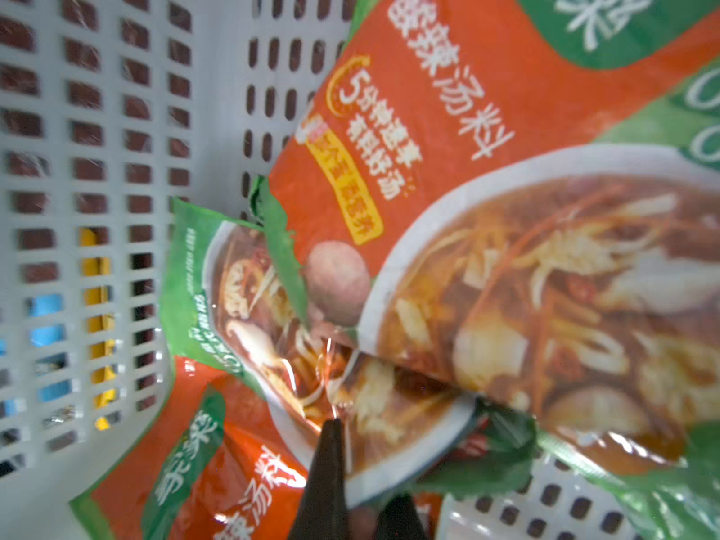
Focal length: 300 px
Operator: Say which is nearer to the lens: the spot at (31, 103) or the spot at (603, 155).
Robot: The spot at (603, 155).
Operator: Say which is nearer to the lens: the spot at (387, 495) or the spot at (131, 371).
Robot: The spot at (387, 495).
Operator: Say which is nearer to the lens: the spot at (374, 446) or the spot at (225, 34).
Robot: The spot at (374, 446).
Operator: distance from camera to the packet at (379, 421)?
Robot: 7.4 cm.
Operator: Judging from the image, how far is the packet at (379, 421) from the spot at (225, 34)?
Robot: 13.8 cm.
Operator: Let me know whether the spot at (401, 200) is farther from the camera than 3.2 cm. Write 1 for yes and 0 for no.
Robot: 1
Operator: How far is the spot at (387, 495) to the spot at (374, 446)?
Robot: 0.9 cm.
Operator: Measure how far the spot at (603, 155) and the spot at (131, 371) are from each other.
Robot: 17.9 cm.
